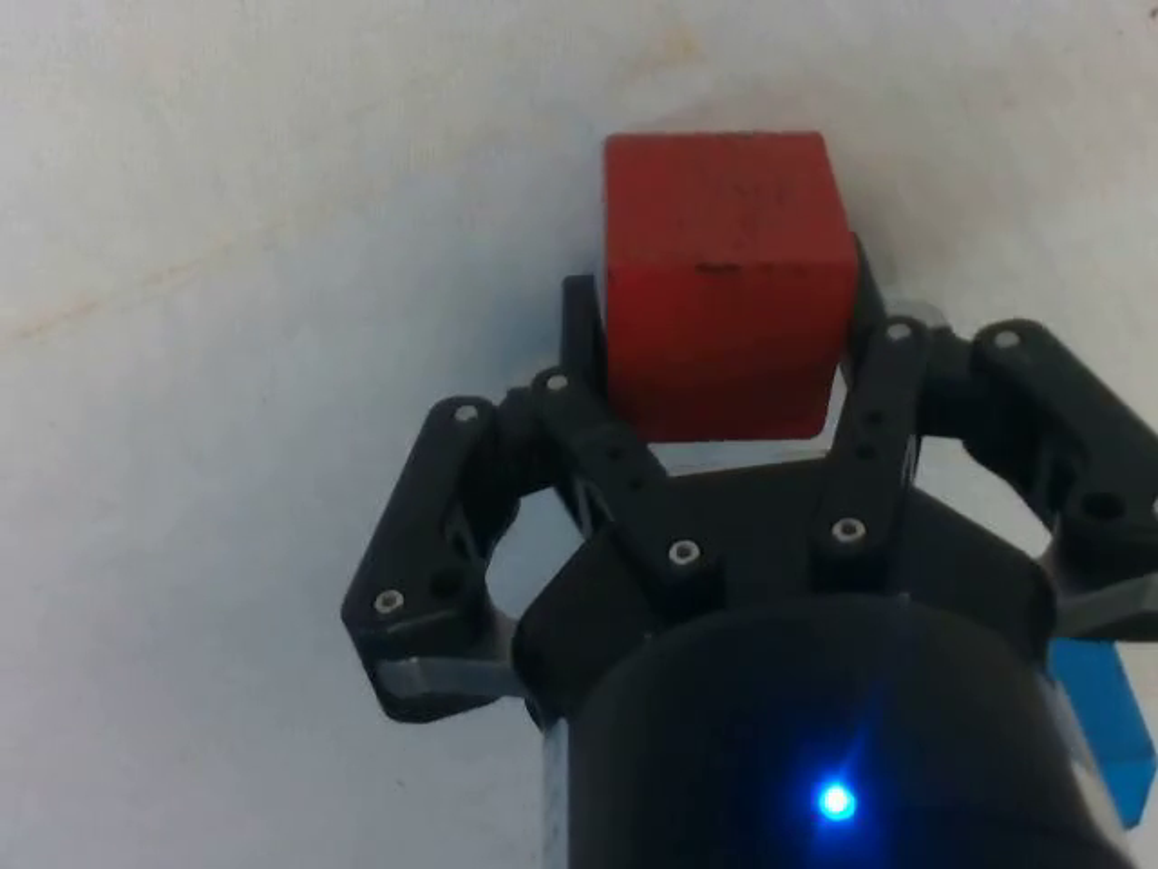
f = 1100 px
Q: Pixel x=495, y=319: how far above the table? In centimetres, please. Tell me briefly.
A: Pixel x=495, y=319 is 0 centimetres above the table.
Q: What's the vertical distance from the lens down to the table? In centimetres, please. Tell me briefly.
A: The lens's height over the table is 22 centimetres.
